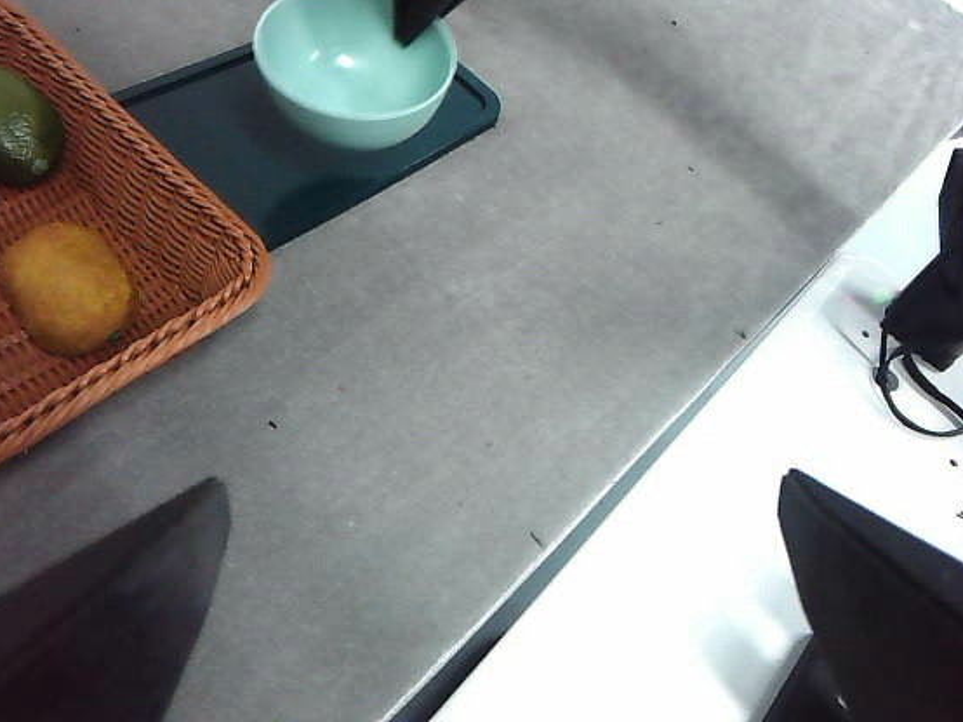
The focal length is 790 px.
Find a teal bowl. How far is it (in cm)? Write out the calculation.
Location: (357, 87)
Opposite edges: (265, 14), (434, 112)
Size in the image = sqrt((434 - 265)^2 + (112 - 14)^2) = 195 px
Physical size: about 12.4 cm
Distance = focal length * physical size / size in the image = 790 * 12.4 / 195 = 50.2 cm
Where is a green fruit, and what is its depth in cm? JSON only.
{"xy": [9, 126], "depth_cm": 44.0}
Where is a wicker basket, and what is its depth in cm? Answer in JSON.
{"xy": [199, 265], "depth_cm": 44.4}
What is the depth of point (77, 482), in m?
0.39
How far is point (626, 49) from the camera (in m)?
0.72
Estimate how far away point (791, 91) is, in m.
0.74
